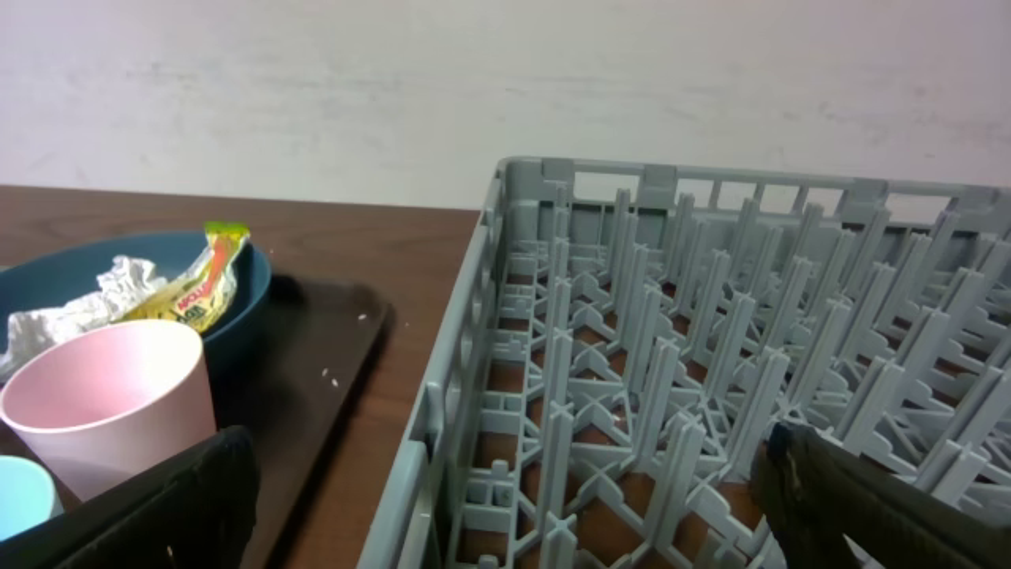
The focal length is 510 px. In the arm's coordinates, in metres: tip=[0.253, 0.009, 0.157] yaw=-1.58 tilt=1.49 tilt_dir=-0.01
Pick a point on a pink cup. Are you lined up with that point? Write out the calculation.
Pink cup: at (128, 425)
Going straight down, the gripper lands: below the picture
Error right in the picture ~ -0.154 m
Error up in the picture ~ 0.087 m
Picture right, in the arm's axes = (cos(yaw), sin(yaw)) = (cos(-1.58), sin(-1.58)) = (-0.009, -1.000)
Picture up, in the arm's axes = (-sin(yaw), cos(yaw)) = (1.000, -0.009)
Move = error right * picture right + error up * picture up = -0.154 * (-0.009, -1.000) + 0.087 * (1.000, -0.009) = (0.088, 0.153) m
Goal = tip + move = (0.253, 0.009) + (0.088, 0.153) = (0.341, 0.162) m
Distance to move = sqrt(0.088**2 + 0.153**2) = 0.177 m
Lined up (within 0.02 m)? 0.177 >= 0.02, so no
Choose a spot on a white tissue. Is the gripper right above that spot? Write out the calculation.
White tissue: at (40, 329)
Going straight down, the gripper lands: below the picture
Error right in the picture ~ -0.299 m
Error up in the picture ~ 0.203 m
Picture right, in the arm's axes = (cos(yaw), sin(yaw)) = (cos(-1.58), sin(-1.58)) = (-0.009, -1.000)
Picture up, in the arm's axes = (-sin(yaw), cos(yaw)) = (1.000, -0.009)
Move = error right * picture right + error up * picture up = -0.299 * (-0.009, -1.000) + 0.203 * (1.000, -0.009) = (0.206, 0.297) m
Goal = tip + move = (0.253, 0.009) + (0.206, 0.297) = (0.459, 0.306) m
Distance to move = sqrt(0.206**2 + 0.297**2) = 0.361 m
Lined up (within 0.02 m)? 0.361 >= 0.02, so no
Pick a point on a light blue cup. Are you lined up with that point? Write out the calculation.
Light blue cup: at (29, 500)
Going straight down, the gripper lands: below the picture
Error right in the picture ~ -0.167 m
Error up in the picture ~ 0.052 m
Picture right, in the arm's axes = (cos(yaw), sin(yaw)) = (cos(-1.58), sin(-1.58)) = (-0.009, -1.000)
Picture up, in the arm's axes = (-sin(yaw), cos(yaw)) = (1.000, -0.009)
Move = error right * picture right + error up * picture up = -0.167 * (-0.009, -1.000) + 0.052 * (1.000, -0.009) = (0.054, 0.167) m
Goal = tip + move = (0.253, 0.009) + (0.054, 0.167) = (0.307, 0.176) m
Distance to move = sqrt(0.054**2 + 0.167**2) = 0.176 m
Lined up (within 0.02 m)? 0.176 >= 0.02, so no
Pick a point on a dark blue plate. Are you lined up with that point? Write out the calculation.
Dark blue plate: at (43, 283)
Going straight down, the gripper lands: below the picture
Error right in the picture ~ -0.339 m
Error up in the picture ~ 0.258 m
Picture right, in the arm's axes = (cos(yaw), sin(yaw)) = (cos(-1.58), sin(-1.58)) = (-0.009, -1.000)
Picture up, in the arm's axes = (-sin(yaw), cos(yaw)) = (1.000, -0.009)
Move = error right * picture right + error up * picture up = -0.339 * (-0.009, -1.000) + 0.258 * (1.000, -0.009) = (0.261, 0.337) m
Goal = tip + move = (0.253, 0.009) + (0.261, 0.337) = (0.514, 0.346) m
Distance to move = sqrt(0.261**2 + 0.337**2) = 0.426 m
Lined up (within 0.02 m)? 0.426 >= 0.02, so no
